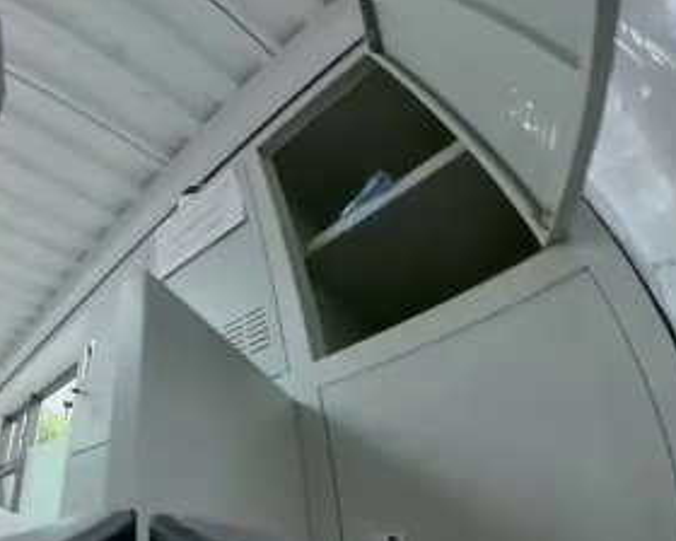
[INFO] the point at (155, 153) depth from viewpoint: 5.8 feet.
[INFO] further back: the point at (15, 503) or the point at (165, 249): The point at (15, 503).
[INFO] the point at (92, 27) camera depth: 4.0 feet.
[INFO] the point at (438, 283) depth: 2.2 feet.
[INFO] the point at (373, 124) depth: 2.4 feet.
[INFO] the point at (51, 505) camera depth: 5.5 feet.
